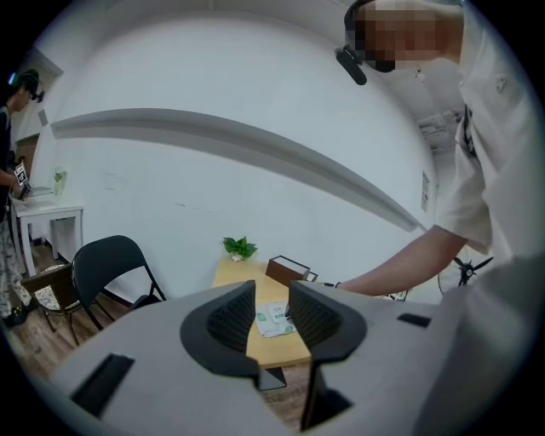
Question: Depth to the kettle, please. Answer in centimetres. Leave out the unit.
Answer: Not visible.

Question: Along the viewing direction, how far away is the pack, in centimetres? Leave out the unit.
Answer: 32.5

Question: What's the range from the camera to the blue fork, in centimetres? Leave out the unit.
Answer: Not in the image.

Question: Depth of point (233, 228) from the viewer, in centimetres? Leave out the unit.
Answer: 78.3

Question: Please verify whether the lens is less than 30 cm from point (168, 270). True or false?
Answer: False.

